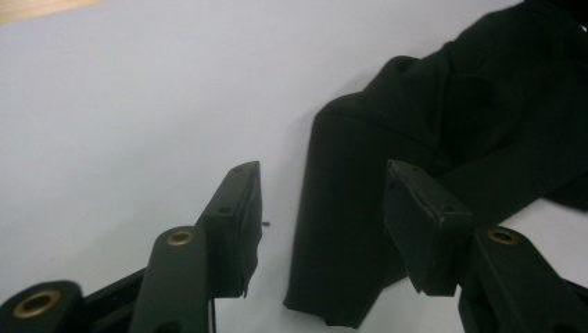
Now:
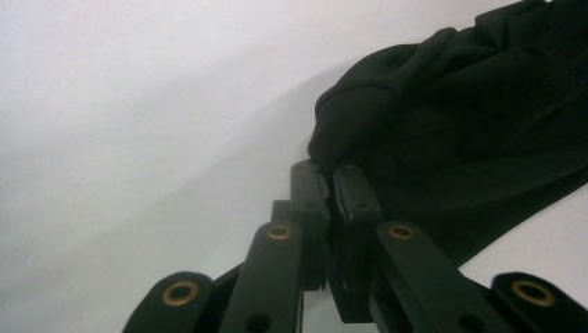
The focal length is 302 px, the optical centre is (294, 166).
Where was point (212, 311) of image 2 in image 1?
on the gripper
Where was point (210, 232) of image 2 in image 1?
hidden
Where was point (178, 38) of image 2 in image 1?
[147, 101]
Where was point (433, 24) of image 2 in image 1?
[389, 54]
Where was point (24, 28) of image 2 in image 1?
out of view
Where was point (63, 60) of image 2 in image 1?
[37, 137]
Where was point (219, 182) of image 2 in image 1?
hidden
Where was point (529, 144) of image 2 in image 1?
[487, 160]
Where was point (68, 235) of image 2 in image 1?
hidden
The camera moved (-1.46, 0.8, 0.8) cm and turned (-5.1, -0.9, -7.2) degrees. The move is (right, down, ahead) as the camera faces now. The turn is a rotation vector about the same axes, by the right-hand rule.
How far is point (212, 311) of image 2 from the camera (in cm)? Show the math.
Match in image 1: it moves with the camera, so can't triangulate
Depth ≈ 5.8 cm
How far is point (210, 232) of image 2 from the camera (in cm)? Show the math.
Match in image 1: hidden, so can't triangulate
Depth ≈ 14.2 cm
